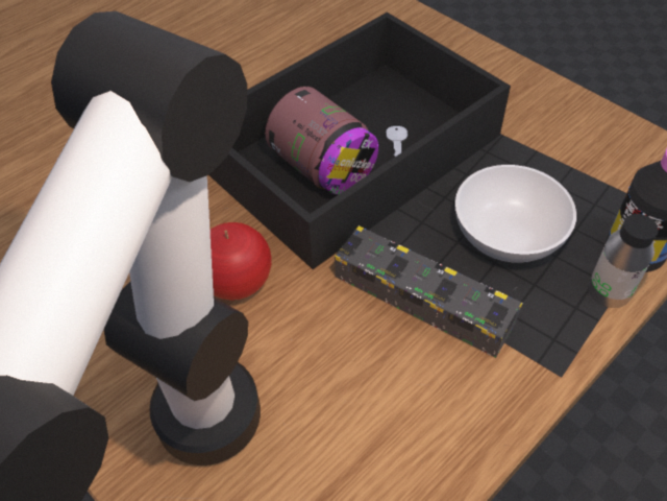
- Can you tell if the surface at x=384, y=288 is more than 0.3 m away from the camera? True or false?
- true
- Distance of the jar at pixel x=321, y=140 from the lens? Report lengths in m.
- 0.739 m
- From this vantage point, how far off is the bowl at pixel x=515, y=213? Report lengths in m.
- 0.770 m
- does the camera sit more than 0.3 m from the box at pixel x=427, y=290
True or false?
- true
- distance from camera to the bottle at pixel x=664, y=198? Report lengths in m.
- 0.647 m
- Quick sanity check: the surface at x=330, y=128 more than 1 m out from the camera? True or false?
- false
- How far from the camera would you say the surface at x=495, y=95 is? Report lengths in m.
- 0.785 m
